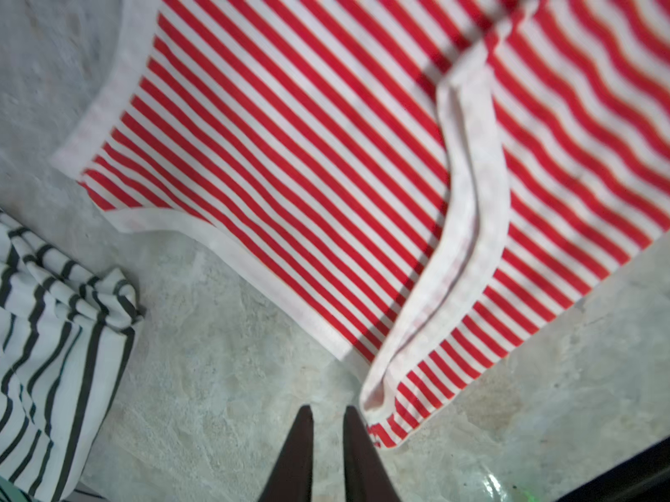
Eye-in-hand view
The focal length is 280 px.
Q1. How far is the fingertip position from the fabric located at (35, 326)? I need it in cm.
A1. 20.7 centimeters

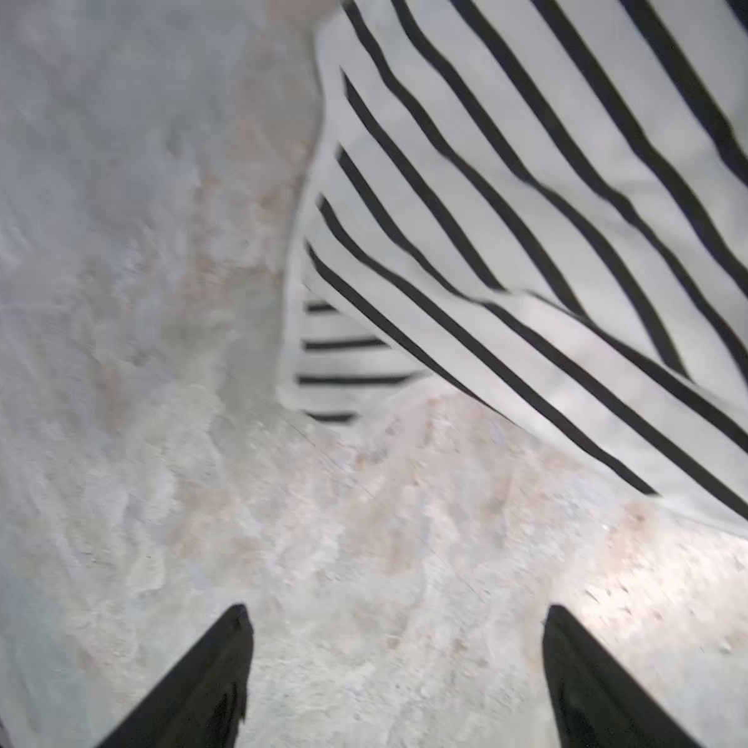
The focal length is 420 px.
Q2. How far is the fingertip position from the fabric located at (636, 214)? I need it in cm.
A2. 16.7 centimeters

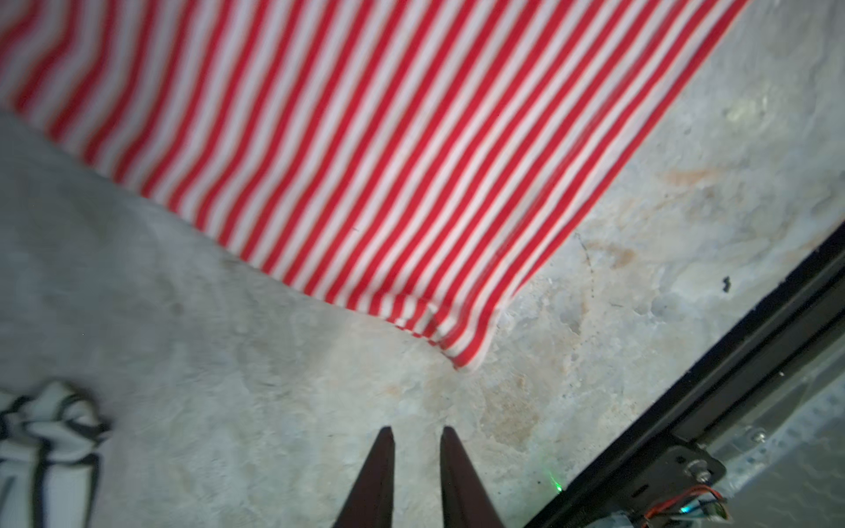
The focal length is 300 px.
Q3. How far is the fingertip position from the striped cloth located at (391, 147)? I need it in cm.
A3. 9.7 centimeters

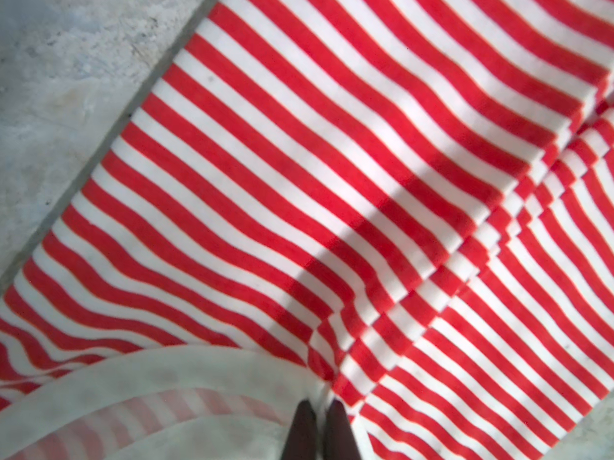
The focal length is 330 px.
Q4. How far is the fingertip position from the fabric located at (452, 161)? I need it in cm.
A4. 7.9 centimeters

